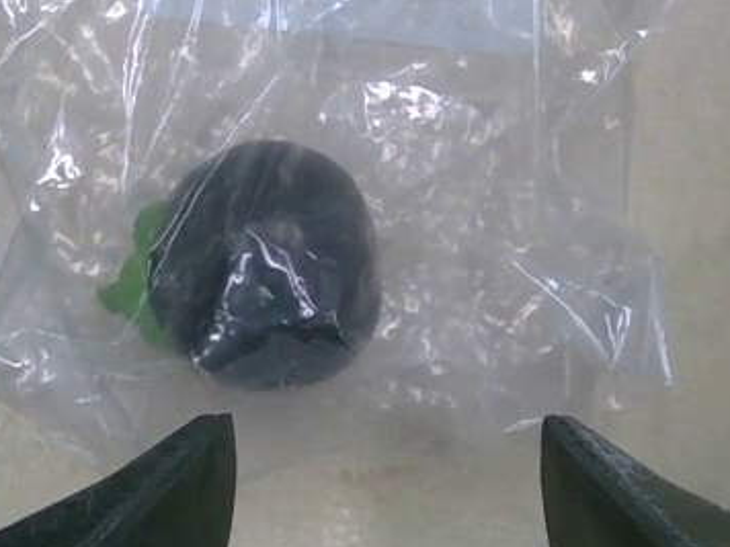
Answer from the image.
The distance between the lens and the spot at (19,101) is 10.6 inches.
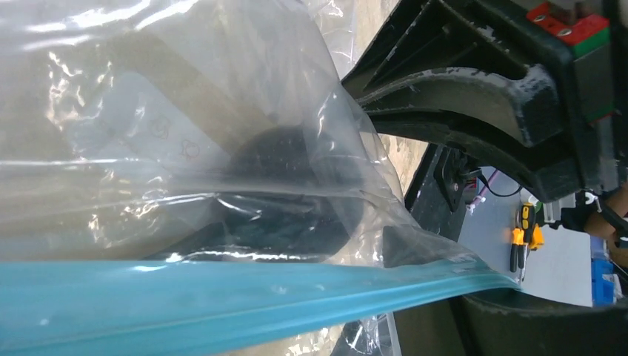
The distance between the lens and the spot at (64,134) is 4.4 inches.
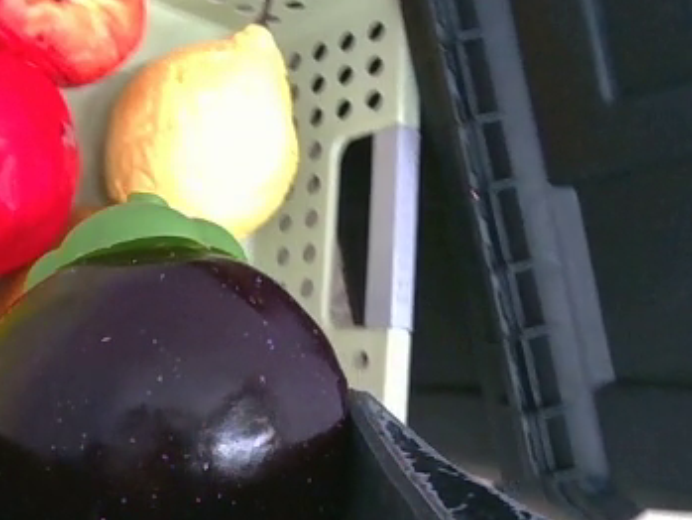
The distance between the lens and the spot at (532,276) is 13.0 inches.
